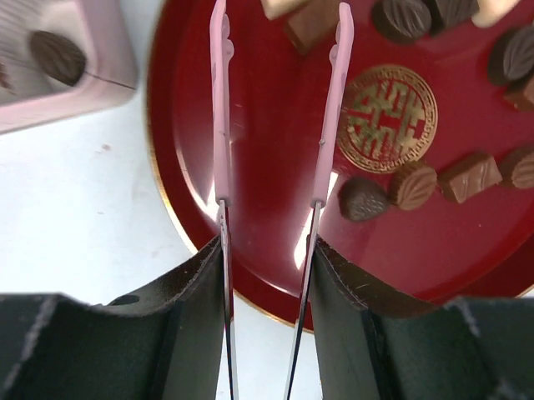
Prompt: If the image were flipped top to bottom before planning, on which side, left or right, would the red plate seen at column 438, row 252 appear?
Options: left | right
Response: right

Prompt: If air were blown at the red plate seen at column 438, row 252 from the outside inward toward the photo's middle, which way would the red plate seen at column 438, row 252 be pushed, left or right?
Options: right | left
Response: left

